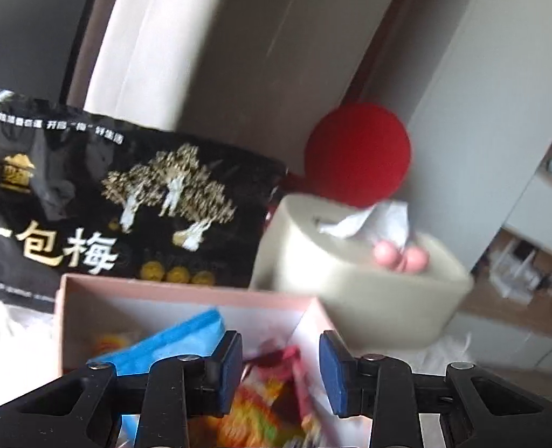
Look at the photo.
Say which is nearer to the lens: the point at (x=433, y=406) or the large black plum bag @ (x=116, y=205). the point at (x=433, y=406)
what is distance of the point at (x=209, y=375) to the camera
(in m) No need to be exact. 0.10 m
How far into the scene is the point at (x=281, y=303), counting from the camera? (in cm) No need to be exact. 31 cm
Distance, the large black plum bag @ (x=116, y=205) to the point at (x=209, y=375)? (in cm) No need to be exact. 20 cm
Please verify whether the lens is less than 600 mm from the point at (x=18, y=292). yes
